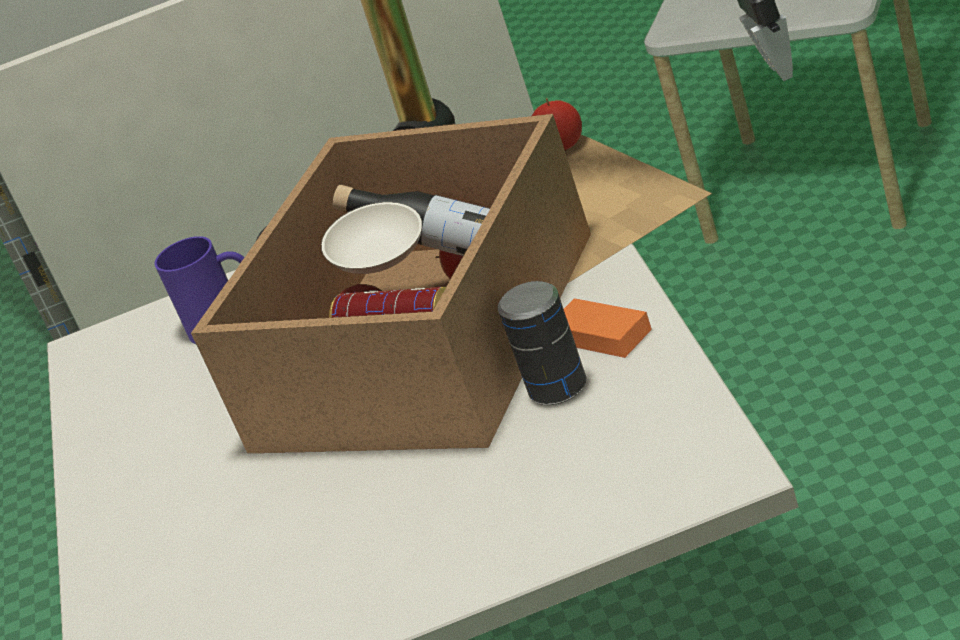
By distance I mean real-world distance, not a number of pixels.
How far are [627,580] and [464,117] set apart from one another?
80.3 centimetres

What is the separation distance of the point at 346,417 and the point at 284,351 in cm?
10.1

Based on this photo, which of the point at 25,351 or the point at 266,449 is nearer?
the point at 266,449

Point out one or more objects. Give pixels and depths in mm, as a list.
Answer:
- mug (193, 277): 2274 mm
- can (542, 342): 1953 mm

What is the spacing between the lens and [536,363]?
1968 millimetres

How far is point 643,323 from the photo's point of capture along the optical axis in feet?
6.72

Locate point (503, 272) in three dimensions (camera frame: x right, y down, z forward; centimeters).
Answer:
(2.6, -5.2, 203.0)

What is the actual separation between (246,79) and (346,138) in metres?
0.44

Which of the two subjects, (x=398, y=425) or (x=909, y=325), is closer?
(x=398, y=425)

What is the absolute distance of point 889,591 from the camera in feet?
9.26

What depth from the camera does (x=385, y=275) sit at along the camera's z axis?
91.68 inches

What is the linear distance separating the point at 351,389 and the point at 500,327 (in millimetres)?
174

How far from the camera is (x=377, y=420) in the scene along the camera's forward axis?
2.00m

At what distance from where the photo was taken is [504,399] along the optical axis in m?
2.02

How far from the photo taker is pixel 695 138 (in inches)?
163.02

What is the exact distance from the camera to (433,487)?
1945 mm

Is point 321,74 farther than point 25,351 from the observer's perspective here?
No

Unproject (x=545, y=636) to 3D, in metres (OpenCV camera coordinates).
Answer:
(0.104, 0.503, 2.968)
